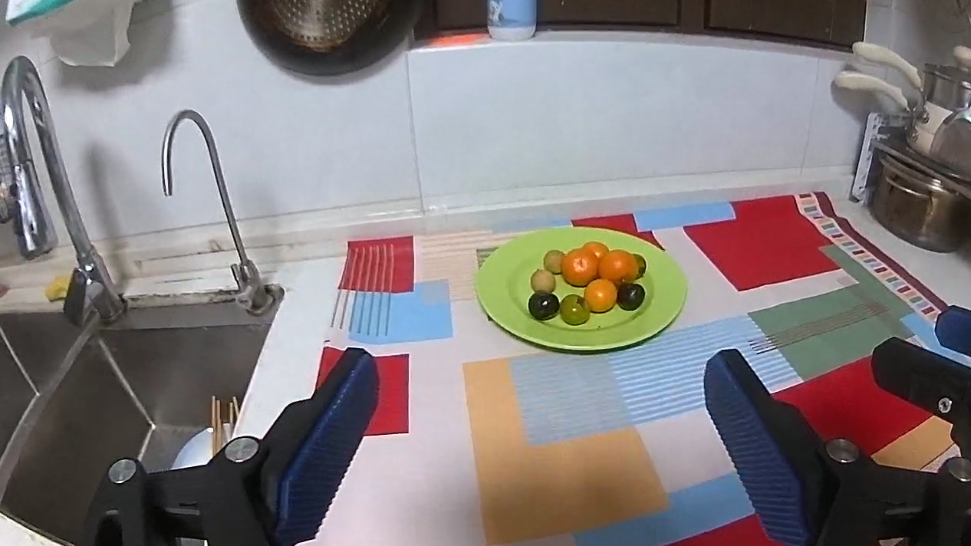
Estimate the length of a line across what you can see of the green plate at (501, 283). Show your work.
Physical size ≈ 21.7 cm
Opposite edges: (476, 289), (686, 289)
Size in pixels = 686 - 476 = 210 px
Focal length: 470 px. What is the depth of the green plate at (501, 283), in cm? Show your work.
Depth = focal length * physical size / size in pixels = 470 * 21.7 / 210 = 48.6 cm
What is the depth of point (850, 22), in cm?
64.1
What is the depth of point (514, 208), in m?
0.597
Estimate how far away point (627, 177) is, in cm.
62.6
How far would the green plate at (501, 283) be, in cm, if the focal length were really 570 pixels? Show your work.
Depth = focal length * physical size / size in pixels = 570 * 21.7 / 210 = 58.9 cm
